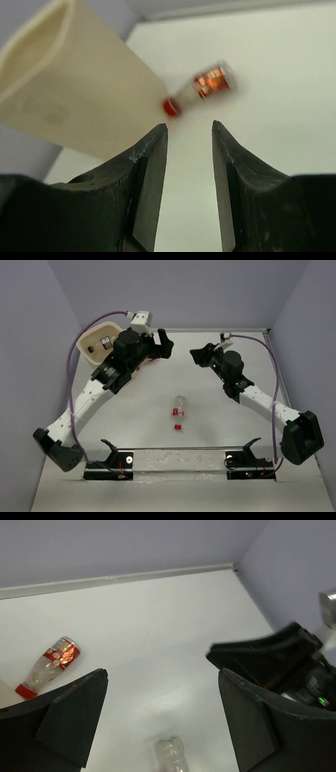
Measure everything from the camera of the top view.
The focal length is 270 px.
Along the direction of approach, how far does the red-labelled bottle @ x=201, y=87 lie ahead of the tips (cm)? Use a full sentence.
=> Only counting the approach direction, the red-labelled bottle @ x=201, y=87 is forward of the fingertip plane by 22.7 centimeters.
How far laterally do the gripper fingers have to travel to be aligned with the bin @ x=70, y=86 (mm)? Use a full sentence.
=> The lateral move that lines the hand up with the bin @ x=70, y=86 is 173 millimeters to the left.
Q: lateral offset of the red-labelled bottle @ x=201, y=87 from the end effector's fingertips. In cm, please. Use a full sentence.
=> For the fingers to line up with the red-labelled bottle @ x=201, y=87, the hand should shift 1.1 centimeters to the right.
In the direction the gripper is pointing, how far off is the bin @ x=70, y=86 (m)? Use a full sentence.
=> The bin @ x=70, y=86 lies ahead of the gripper tips, along the gripper axis, by 0.164 meters.
